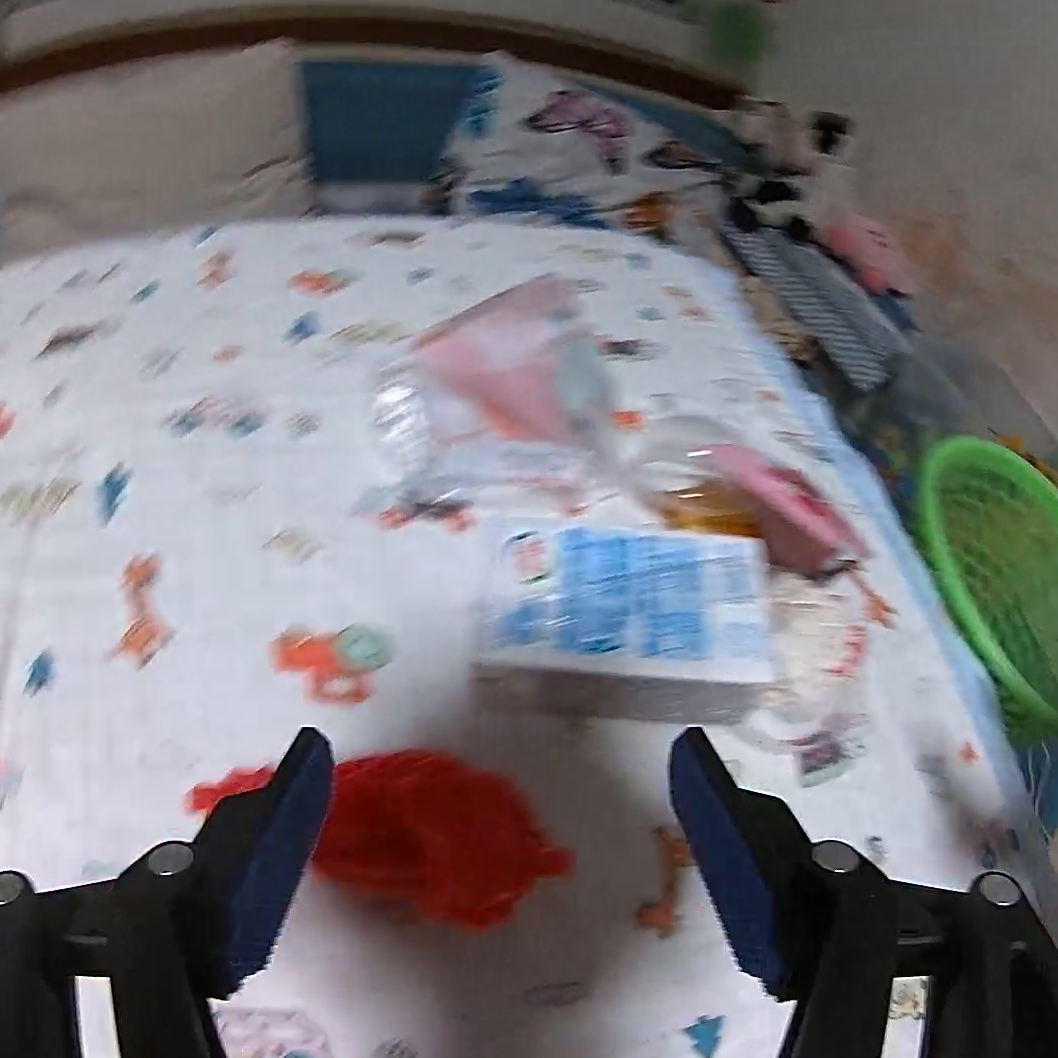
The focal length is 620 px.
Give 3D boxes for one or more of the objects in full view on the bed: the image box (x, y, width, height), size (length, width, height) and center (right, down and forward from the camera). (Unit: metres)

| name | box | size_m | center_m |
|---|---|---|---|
| blue and white box | [475, 520, 298, 203] | [0.099, 0.064, 0.059] | [0.031, 0.038, 0.227] |

